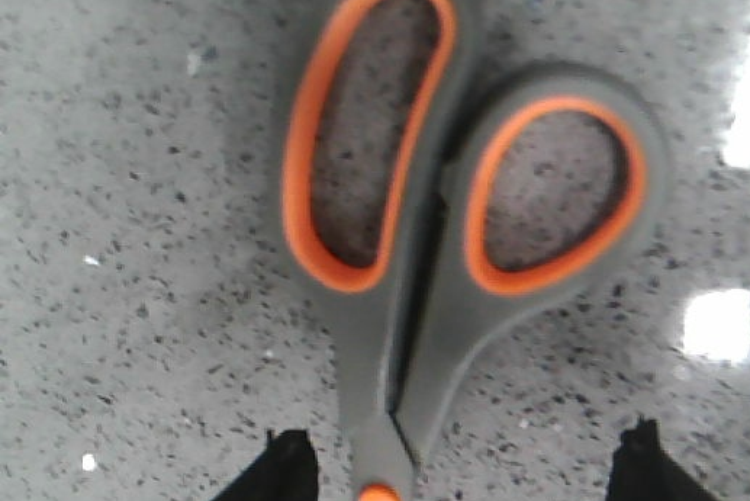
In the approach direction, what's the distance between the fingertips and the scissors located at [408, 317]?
~0.046m
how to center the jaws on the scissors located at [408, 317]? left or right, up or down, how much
Left 0.011m and up 0.010m
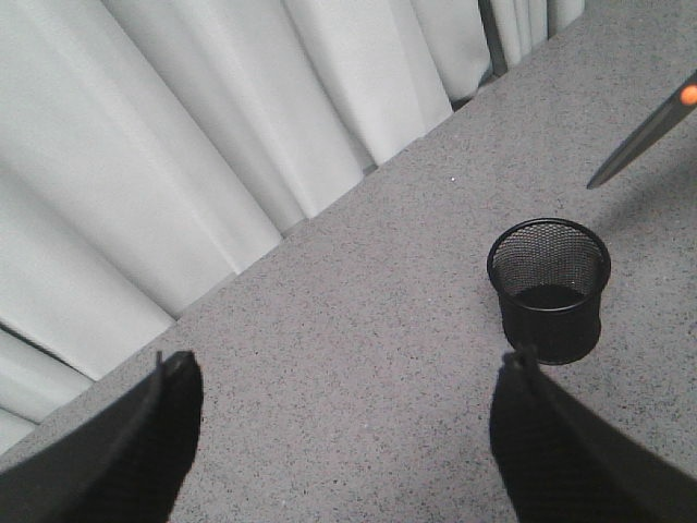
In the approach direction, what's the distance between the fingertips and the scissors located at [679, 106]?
~0.216m
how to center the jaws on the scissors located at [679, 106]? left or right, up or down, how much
Right 0.191m and up 0.035m
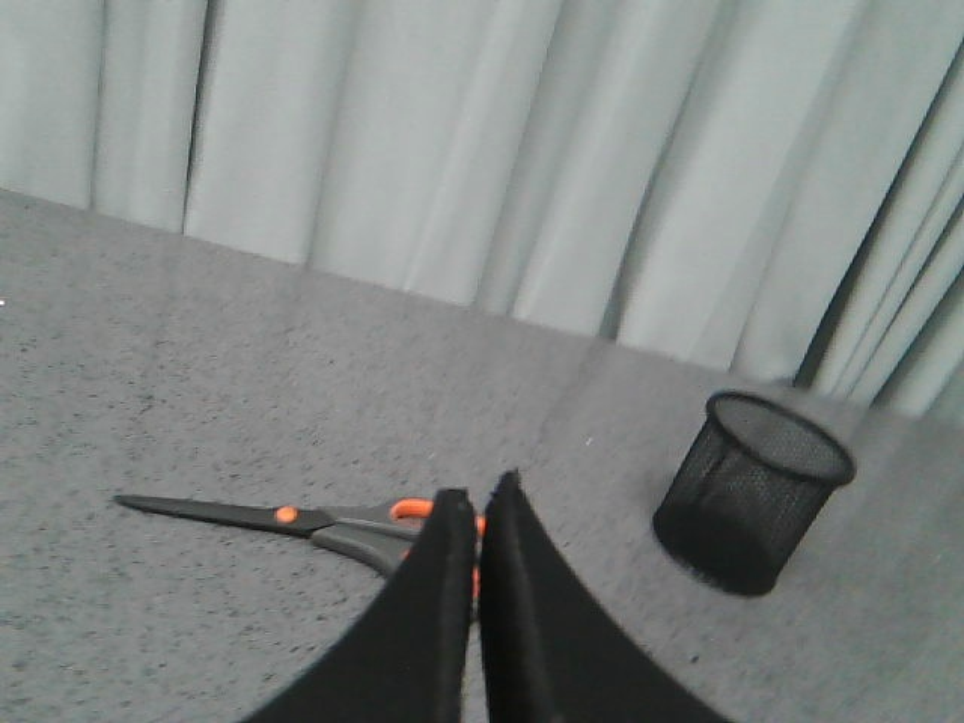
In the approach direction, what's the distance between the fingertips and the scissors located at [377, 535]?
~0.227m
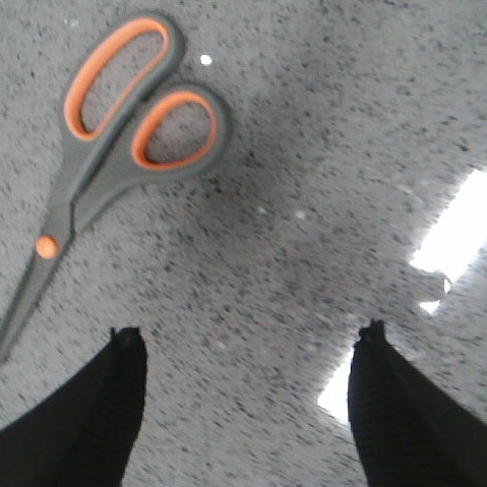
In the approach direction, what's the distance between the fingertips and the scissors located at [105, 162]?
~0.136m
